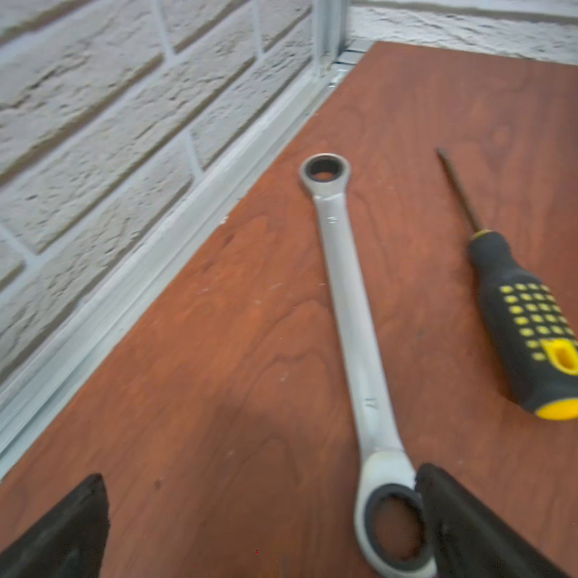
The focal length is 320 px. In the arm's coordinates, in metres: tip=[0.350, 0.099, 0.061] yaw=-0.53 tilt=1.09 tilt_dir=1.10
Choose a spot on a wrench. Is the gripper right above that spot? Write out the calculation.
Wrench: pixel (350, 310)
Spot straight below the gripper: (284, 495)
Gap right in the picture ≈ 0.038 m
Gap up in the picture ≈ 0.078 m
Picture right, in the arm's axes = (cos(yaw), sin(yaw)) = (cos(-0.53), sin(-0.53)) = (0.863, -0.506)
Picture up, in the arm's axes = (-sin(yaw), cos(yaw)) = (0.506, 0.863)
Move = gap right × picture right + gap up × picture up = 0.038 × (0.863, -0.506) + 0.078 × (0.506, 0.863) = (0.072, 0.048) m
Target = tip + move = (0.350, 0.099) + (0.072, 0.048) = (0.422, 0.147) m
Distance to move = √(0.072² + 0.048²) = 0.087 m
Lined up (within 0.02 m)? 0.087 ≥ 0.02, so no
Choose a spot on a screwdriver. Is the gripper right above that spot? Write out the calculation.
Screwdriver: pixel (533, 324)
Spot straight below the gripper: (284, 495)
Gap right in the picture ≈ 0.108 m
Gap up in the picture ≈ 0.054 m
Picture right, in the arm's axes = (cos(yaw), sin(yaw)) = (cos(-0.53), sin(-0.53)) = (0.863, -0.506)
Picture up, in the arm's axes = (-sin(yaw), cos(yaw)) = (0.506, 0.863)
Move = gap right × picture right + gap up × picture up = 0.108 × (0.863, -0.506) + 0.054 × (0.506, 0.863) = (0.121, -0.008) m
Target = tip + move = (0.350, 0.099) + (0.121, -0.008) = (0.471, 0.091) m
Distance to move = √(0.121² + (-0.008)²) = 0.121 m
Lined up (within 0.02 m)? 0.121 ≥ 0.02, so no
